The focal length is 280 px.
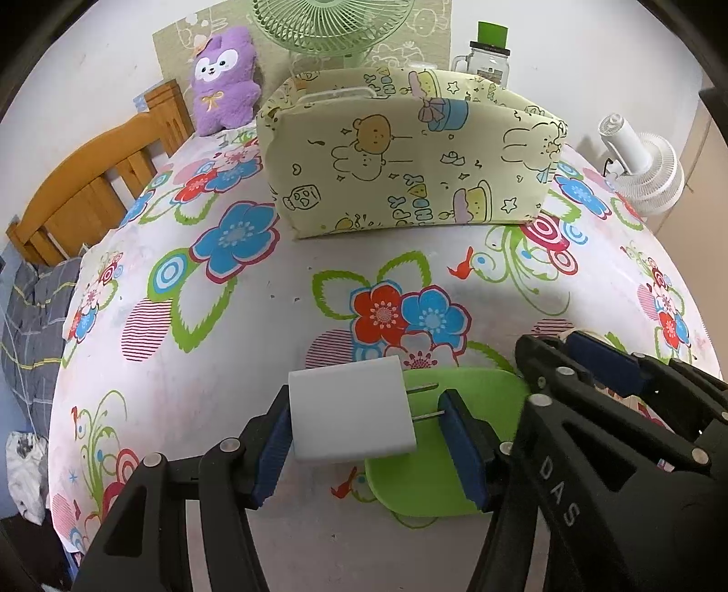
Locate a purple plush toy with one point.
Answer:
[223, 77]

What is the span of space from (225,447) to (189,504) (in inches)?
3.54

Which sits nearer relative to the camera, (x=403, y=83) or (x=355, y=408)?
(x=355, y=408)

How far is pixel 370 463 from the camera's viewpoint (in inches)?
4.43

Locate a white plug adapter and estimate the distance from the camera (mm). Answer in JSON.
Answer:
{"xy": [350, 410], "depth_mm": 99}

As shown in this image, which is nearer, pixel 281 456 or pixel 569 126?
pixel 281 456

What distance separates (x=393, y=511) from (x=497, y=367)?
0.092 metres

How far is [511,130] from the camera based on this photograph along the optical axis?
12.2 centimetres

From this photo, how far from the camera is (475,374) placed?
0.422ft

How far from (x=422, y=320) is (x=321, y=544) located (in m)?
0.132

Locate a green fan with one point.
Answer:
[331, 22]

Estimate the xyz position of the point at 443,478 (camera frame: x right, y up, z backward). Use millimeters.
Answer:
(34, -71, -106)

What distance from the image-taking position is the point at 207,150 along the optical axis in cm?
32.8

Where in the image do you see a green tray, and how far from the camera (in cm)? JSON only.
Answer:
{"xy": [432, 482], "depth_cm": 10.5}

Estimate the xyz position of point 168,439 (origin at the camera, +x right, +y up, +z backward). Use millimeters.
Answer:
(-118, -71, -123)

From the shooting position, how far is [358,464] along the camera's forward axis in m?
0.120

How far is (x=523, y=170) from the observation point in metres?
0.149

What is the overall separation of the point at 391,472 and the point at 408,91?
0.314 m

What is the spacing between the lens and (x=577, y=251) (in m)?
0.185

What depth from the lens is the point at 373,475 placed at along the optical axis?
109mm

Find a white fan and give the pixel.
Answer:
[645,164]

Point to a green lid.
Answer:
[492, 34]

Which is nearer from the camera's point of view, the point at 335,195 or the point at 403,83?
the point at 335,195
